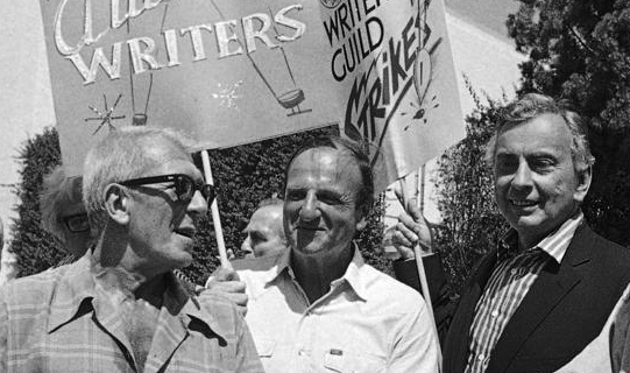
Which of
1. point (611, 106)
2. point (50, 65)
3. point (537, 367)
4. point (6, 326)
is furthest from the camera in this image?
point (611, 106)

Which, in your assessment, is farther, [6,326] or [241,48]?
[241,48]

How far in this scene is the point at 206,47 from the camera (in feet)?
15.1

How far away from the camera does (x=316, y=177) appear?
12.9 feet

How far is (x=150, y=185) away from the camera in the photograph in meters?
3.08

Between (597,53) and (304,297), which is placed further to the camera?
(597,53)

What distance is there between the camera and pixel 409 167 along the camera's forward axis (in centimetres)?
453

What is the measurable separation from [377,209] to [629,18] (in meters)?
7.47

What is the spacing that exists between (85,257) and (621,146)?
52.6ft

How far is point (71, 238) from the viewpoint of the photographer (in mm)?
4692

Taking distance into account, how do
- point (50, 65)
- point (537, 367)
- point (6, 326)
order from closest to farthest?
point (6, 326) → point (537, 367) → point (50, 65)

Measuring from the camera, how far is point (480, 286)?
4348mm

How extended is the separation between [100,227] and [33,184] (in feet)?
45.6

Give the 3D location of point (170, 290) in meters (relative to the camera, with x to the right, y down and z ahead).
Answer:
(-0.42, 0.30, 3.16)

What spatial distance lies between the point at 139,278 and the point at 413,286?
1814 millimetres

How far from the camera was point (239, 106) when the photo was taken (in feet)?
15.0

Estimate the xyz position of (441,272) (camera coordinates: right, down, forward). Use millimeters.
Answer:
(543, 366, 4660)

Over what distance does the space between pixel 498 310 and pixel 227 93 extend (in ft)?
4.73

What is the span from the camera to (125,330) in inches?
117

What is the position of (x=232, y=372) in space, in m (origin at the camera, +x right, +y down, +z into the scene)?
(-0.23, 0.52, 3.03)

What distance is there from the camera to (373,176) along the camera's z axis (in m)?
4.38

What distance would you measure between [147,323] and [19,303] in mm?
356

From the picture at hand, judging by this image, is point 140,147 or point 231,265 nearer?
point 140,147
